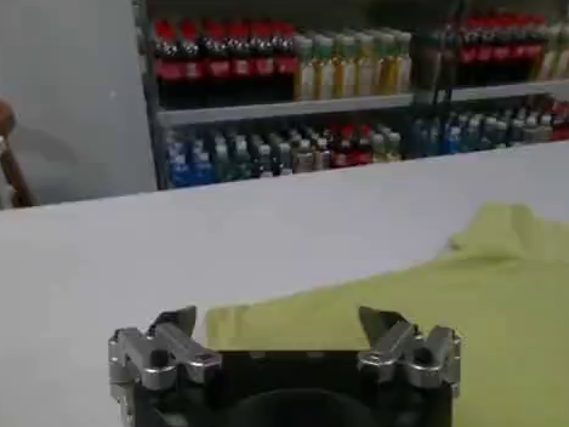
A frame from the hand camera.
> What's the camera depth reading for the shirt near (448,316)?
36.0 cm.
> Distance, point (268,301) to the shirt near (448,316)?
15.8 cm.
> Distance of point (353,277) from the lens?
40.7 cm.
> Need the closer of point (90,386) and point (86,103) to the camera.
Point (90,386).
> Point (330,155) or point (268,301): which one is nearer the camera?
Point (268,301).
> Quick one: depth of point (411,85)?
145.9 cm.
